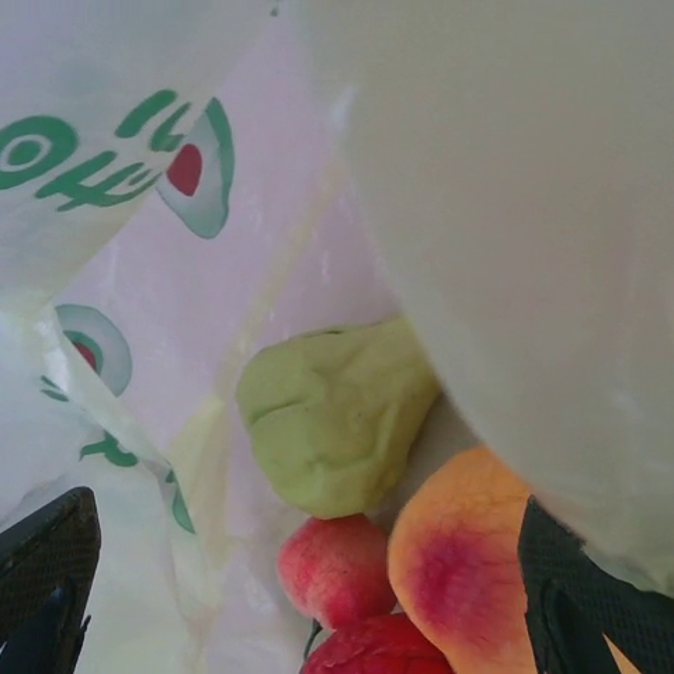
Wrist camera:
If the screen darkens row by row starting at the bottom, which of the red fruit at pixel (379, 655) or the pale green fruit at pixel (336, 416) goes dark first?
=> The red fruit
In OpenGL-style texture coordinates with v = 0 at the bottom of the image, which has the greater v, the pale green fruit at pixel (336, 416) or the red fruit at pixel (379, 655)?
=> The pale green fruit
